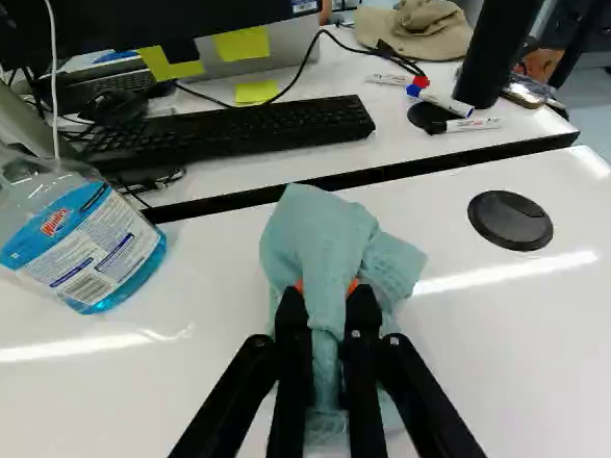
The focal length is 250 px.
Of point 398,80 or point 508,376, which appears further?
point 398,80

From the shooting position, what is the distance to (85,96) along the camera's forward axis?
56.1cm

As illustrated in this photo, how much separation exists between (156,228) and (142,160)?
0.453 ft

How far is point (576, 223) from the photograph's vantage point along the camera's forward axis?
0.257m

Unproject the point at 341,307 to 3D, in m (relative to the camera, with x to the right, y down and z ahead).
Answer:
(0.020, 0.042, 0.130)

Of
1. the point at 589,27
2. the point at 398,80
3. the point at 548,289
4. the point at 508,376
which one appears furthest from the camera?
the point at 589,27

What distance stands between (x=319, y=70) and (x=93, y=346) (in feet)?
1.936

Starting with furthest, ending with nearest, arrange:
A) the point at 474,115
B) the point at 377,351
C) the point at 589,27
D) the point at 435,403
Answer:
1. the point at 589,27
2. the point at 474,115
3. the point at 377,351
4. the point at 435,403

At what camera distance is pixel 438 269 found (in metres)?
0.251

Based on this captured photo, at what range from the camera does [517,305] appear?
0.716 feet

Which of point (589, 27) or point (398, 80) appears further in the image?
point (589, 27)

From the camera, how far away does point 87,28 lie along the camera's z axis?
30.6 centimetres

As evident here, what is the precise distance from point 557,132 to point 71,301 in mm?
643

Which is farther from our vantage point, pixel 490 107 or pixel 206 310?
pixel 490 107

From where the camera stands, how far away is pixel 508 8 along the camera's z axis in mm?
298

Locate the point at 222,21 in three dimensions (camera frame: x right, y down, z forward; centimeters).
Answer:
(-10.4, -26.2, 32.4)

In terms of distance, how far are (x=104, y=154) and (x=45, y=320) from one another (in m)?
0.225

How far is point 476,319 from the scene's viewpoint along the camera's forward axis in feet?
0.713

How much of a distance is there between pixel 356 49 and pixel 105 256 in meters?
0.637

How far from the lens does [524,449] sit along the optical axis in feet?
0.524

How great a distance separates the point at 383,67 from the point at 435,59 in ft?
0.351

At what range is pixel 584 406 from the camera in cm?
16.6

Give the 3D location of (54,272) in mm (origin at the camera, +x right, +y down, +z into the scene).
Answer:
(-207, 36, 217)
